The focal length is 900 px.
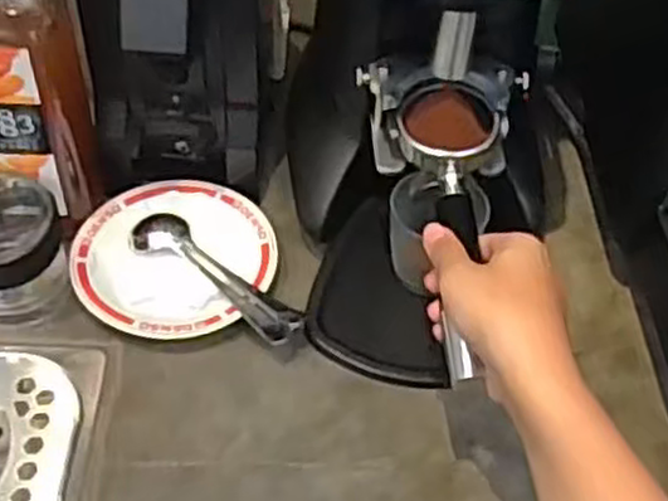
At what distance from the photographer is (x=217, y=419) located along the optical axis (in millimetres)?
594

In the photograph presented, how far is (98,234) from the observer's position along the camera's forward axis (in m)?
0.666

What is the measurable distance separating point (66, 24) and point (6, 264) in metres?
0.162

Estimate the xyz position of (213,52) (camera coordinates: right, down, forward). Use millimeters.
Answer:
(-83, -137, 625)

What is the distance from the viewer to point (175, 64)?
2.058 feet

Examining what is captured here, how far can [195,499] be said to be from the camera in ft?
1.839

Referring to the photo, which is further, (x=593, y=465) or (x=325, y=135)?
(x=325, y=135)

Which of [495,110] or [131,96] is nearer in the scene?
[495,110]

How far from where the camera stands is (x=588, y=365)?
62.8 cm

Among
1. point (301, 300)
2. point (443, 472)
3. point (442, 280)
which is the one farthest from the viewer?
point (301, 300)

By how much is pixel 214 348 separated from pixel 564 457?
279mm

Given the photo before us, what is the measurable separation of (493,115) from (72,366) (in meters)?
0.328

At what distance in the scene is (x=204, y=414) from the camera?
23.43 inches

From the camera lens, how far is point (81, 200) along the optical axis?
0.668m

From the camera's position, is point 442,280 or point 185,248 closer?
point 442,280

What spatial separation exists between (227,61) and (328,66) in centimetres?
7.6

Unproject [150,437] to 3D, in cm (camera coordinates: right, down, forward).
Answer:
(-11.6, 11.9, 58.5)

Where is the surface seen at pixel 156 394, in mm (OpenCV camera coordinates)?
(-116, 95, 605)

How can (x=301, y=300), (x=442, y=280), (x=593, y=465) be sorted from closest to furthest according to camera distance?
(x=593, y=465) → (x=442, y=280) → (x=301, y=300)

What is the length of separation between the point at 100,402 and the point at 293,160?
0.742 ft

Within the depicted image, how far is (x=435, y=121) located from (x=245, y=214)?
0.177m

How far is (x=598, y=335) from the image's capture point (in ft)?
2.128

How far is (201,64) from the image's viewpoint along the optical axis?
0.632 meters
